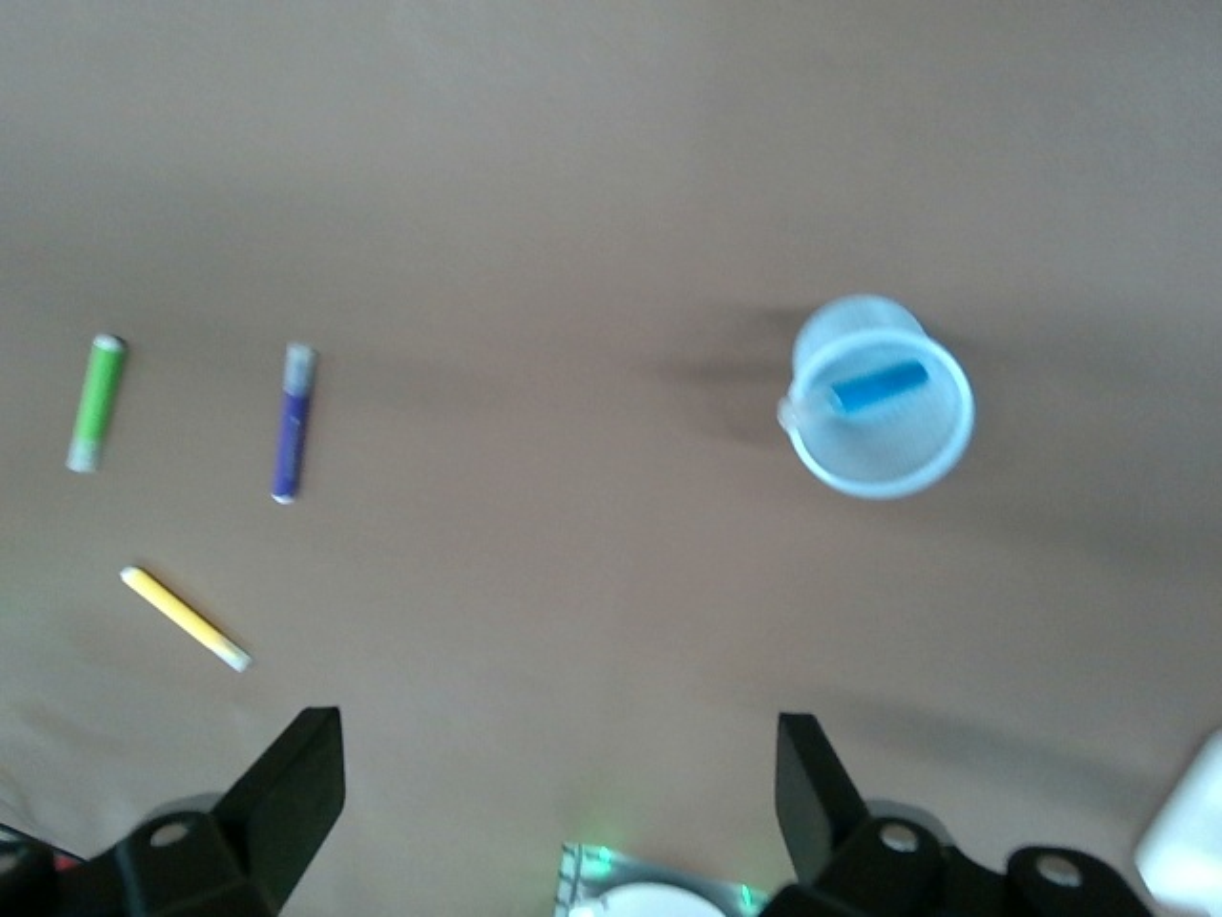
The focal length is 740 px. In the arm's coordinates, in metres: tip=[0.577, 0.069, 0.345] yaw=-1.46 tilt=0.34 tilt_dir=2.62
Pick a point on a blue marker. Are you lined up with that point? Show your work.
Blue marker: at (298, 358)
Going straight down, the gripper lands at: (702, 352)
Gap right in the picture ≈ -0.291 m
Gap up in the picture ≈ -0.014 m
Picture right, in the arm's axes = (cos(yaw), sin(yaw)) = (cos(-1.46), sin(-1.46)) = (0.111, -0.994)
Picture up, in the arm's axes = (-sin(yaw), cos(yaw)) = (0.994, 0.111)
Move = gap right * picture right + gap up * picture up = -0.291 * (0.111, -0.994) + (-0.014) * (0.994, 0.111) = (-0.046, 0.288) m
New position = tip + move = (0.577, 0.069) + (-0.046, 0.288) = (0.531, 0.357) m
Distance to move = sqrt((-0.046)^2 + 0.288^2) = 0.292 m
Lined up (within 0.02 m)? 0.292 >= 0.02, so no
